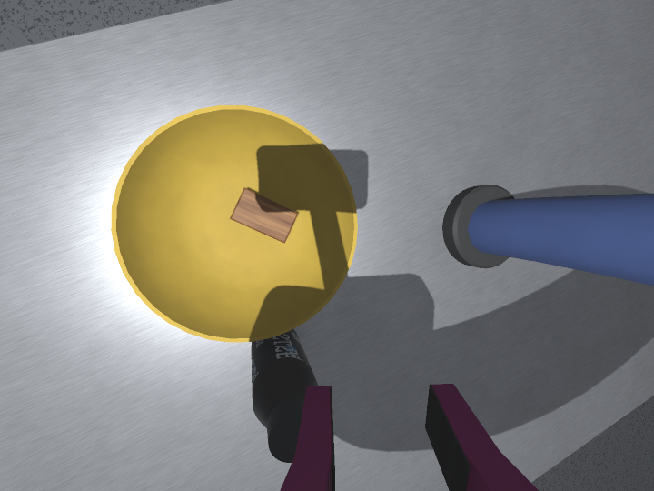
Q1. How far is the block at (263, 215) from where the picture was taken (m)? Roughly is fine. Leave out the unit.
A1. 0.25

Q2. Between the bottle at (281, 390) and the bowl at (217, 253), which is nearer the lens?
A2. bottle

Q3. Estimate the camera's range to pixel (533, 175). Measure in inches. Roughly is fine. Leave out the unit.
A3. 14

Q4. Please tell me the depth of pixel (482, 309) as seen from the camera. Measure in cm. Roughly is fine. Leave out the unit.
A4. 35

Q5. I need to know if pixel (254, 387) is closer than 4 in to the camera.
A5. Nope.

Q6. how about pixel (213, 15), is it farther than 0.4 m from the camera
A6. Nope.

